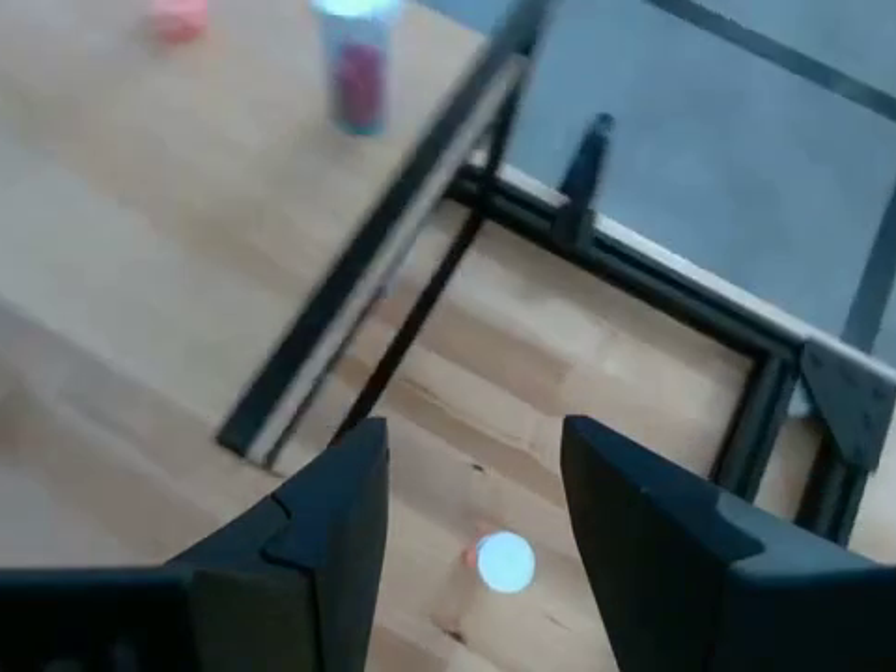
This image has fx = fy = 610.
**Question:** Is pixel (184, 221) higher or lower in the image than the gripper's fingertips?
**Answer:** Higher.

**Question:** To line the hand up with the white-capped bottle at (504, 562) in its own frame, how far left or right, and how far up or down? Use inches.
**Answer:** Right: 0.9 in; down: 5.4 in.

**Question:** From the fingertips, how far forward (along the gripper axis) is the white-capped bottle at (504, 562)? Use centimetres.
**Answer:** 12.7 cm.

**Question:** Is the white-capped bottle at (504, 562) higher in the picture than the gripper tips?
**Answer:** No.

